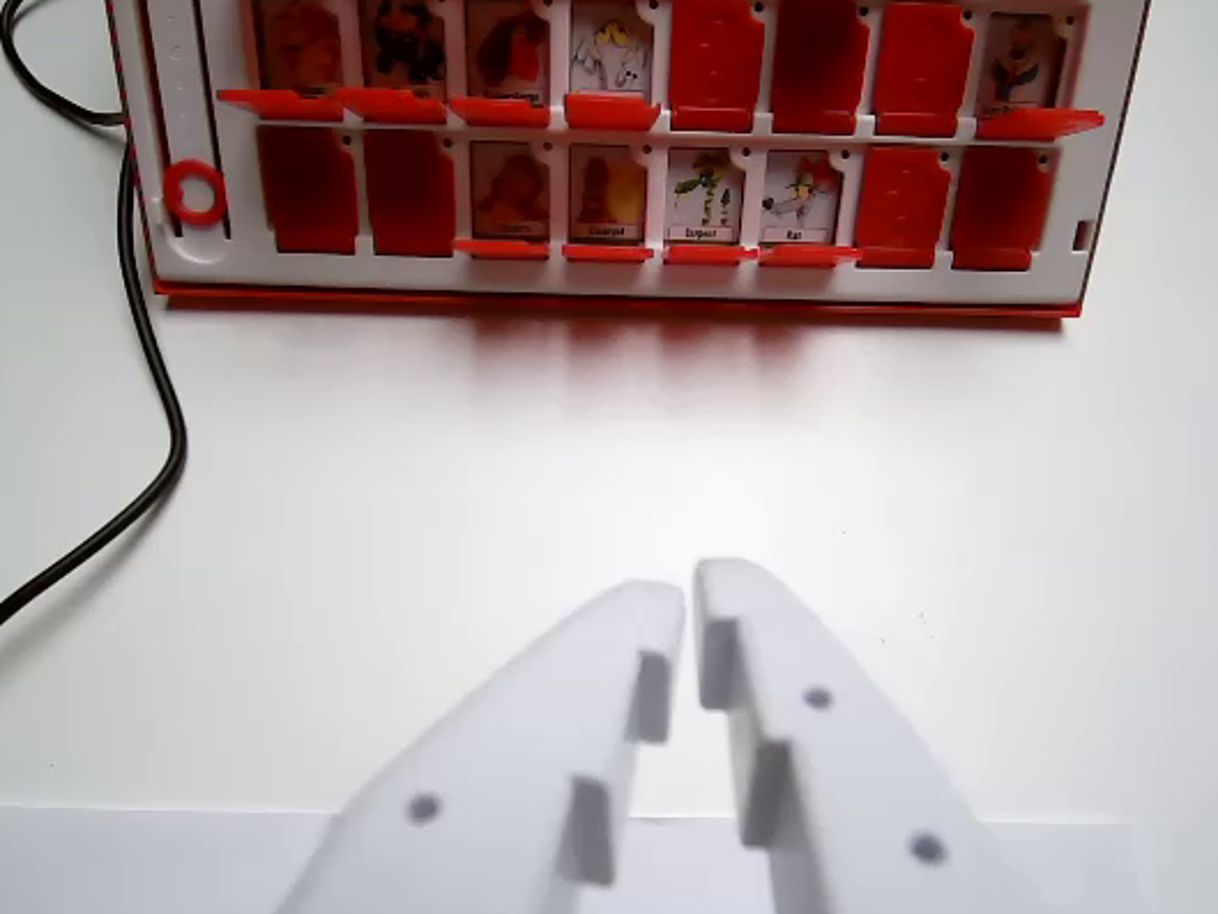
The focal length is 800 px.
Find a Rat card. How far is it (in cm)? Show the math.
Pixel: (611, 47)
Endpoints: (572, 46), (650, 50)
Size in the image = √((650 - 572)² + (50 - 46)²) = 78 px
Actual size ≈ 2.4 cm
Distance from the camera = focal length · actual size / size in the image = 800 · 2.4 / 78 = 24.6 cm
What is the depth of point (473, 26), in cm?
23.9
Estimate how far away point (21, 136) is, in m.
0.30
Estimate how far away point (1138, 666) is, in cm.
22.7
